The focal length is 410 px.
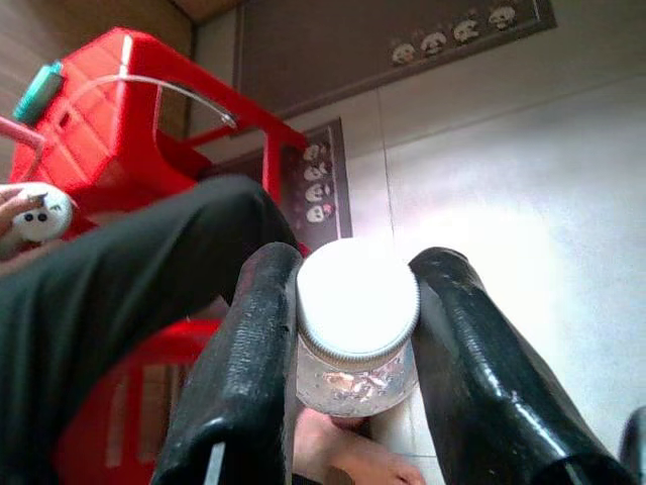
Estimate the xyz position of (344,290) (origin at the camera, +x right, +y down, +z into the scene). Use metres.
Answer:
(0.005, 0.010, 0.087)

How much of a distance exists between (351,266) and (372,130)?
2.851ft

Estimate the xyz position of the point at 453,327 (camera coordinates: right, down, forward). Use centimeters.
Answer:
(2.1, 1.4, 6.7)

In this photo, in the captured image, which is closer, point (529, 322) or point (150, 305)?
point (150, 305)

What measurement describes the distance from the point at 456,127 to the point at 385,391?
0.806 m

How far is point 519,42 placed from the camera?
2.675ft

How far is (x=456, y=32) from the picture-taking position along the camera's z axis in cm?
88.5

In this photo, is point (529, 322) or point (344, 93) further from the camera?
point (344, 93)

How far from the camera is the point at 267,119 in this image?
0.890 metres

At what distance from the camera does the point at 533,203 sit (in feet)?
2.326

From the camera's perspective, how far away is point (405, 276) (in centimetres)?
8.7

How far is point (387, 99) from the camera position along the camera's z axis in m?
0.921

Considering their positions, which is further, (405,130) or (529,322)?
(405,130)

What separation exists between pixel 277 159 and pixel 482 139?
0.427 m

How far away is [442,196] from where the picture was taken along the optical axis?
0.792m

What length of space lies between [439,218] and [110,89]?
59.7 centimetres

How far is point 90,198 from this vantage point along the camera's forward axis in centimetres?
66.2
